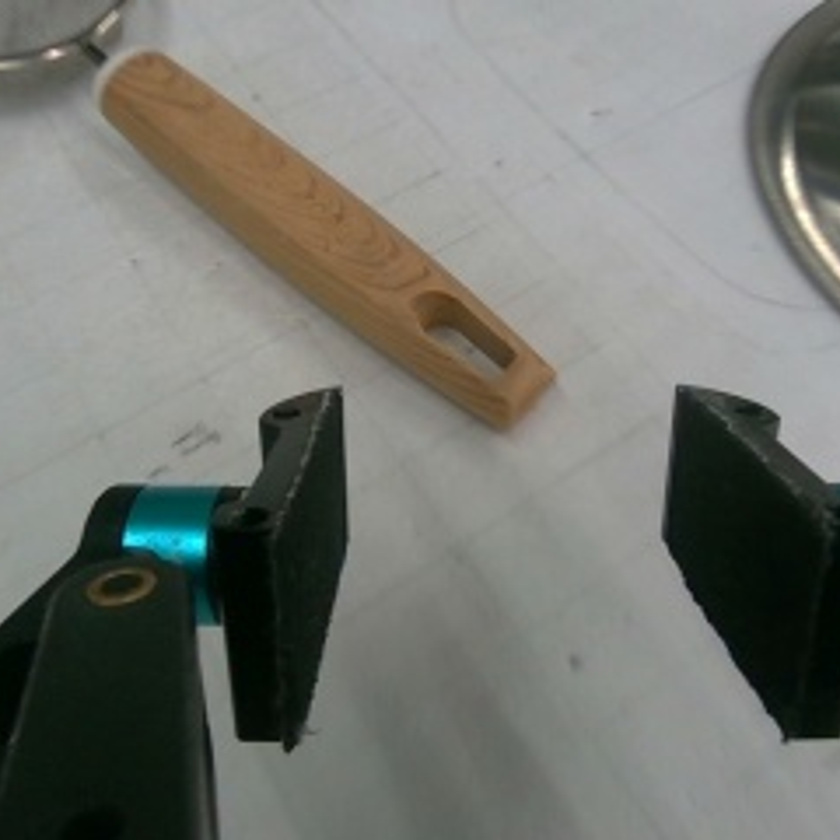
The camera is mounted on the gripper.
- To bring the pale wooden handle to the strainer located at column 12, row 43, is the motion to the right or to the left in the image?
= left
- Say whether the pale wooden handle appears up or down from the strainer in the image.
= down
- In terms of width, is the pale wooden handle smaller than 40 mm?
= yes
